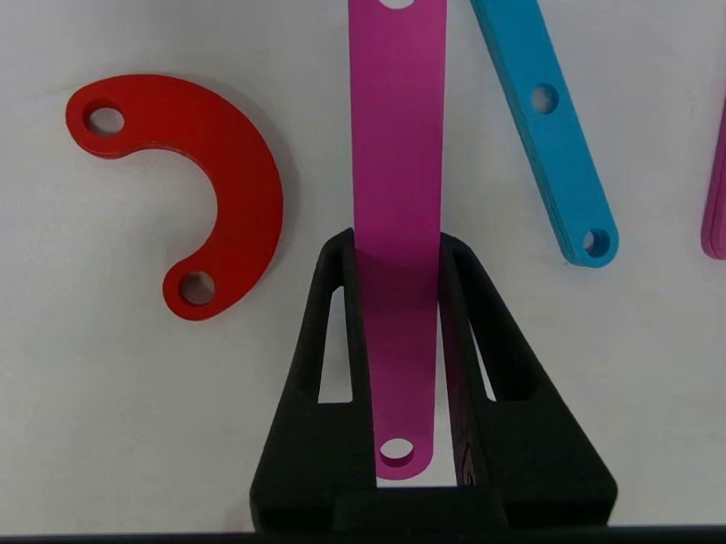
Input: How far is it from the slanted blue holed strip at pixel (548,136) over to the spot at pixel (408,134) (inches)?
Output: 2.8
Input: How far is the slanted blue holed strip at pixel (548,136) from me, looking through this camera (inches)?
Output: 6.1
Input: What is the distance between the camera and the spot at pixel (428,282) (inches)?
Output: 4.6
Input: How far away from the viewer does the spot at pixel (408,134) sit (inches)?
Output: 4.1
Input: What is the depth separation between the spot at pixel (248,367) and the spot at pixel (667,218), the farther of the two (inches)?
Output: 1.2
Input: How far into the scene is the spot at pixel (430,282), counting from the camera (inches)?
Output: 4.6
Input: camera to the spot at pixel (639,329) distance pls
Measure in inches.
Output: 6.9
